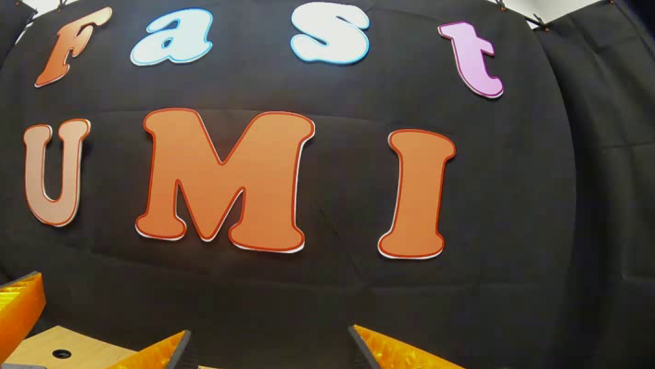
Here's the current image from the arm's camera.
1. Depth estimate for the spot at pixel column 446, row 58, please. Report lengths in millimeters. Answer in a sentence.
From where the picture was taken, the spot at pixel column 446, row 58 is about 643 millimeters away.
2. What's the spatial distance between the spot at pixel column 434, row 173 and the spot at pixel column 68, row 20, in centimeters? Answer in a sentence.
The actual distance between the spot at pixel column 434, row 173 and the spot at pixel column 68, row 20 is close to 119.8 centimeters.
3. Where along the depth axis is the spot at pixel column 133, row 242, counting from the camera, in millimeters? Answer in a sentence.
Seen from the camera, the spot at pixel column 133, row 242 lies at a depth of 551 millimeters.
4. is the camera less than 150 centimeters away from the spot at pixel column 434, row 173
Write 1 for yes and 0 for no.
1
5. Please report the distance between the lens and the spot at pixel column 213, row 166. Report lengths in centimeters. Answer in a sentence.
The spot at pixel column 213, row 166 lies at roughly 56.6 centimeters from the camera.
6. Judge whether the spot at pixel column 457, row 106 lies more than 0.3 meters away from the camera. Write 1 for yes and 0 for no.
1
